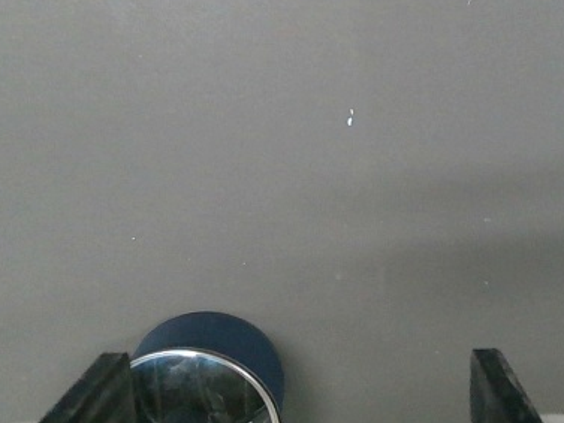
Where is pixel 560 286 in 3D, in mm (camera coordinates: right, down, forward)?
(279, 75, 561)

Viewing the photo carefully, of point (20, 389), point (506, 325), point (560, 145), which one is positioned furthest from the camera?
point (20, 389)

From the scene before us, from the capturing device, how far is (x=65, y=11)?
530mm

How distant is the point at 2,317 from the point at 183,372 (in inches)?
8.61

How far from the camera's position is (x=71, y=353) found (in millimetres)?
629

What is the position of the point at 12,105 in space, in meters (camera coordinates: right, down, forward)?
(-0.250, -0.100, 0.560)

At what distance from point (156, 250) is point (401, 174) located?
0.824ft

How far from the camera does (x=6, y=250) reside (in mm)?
603

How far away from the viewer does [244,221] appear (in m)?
0.572

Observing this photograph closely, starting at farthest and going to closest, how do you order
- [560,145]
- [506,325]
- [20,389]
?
[20,389] → [506,325] → [560,145]

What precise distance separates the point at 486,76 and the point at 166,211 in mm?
329

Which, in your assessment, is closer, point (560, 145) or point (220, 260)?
point (560, 145)

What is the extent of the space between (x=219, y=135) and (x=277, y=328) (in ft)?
0.669

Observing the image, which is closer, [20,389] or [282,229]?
[282,229]

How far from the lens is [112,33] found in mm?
532

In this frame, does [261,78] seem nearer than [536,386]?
Yes

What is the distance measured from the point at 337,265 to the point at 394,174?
107 mm

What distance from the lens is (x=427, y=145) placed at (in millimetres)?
534

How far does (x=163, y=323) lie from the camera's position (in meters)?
0.603

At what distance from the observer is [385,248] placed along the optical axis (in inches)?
22.30

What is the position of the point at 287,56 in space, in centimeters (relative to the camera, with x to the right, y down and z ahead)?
(0.6, -14.2, 52.3)

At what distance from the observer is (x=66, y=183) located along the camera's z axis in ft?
1.893

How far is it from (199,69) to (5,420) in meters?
0.430
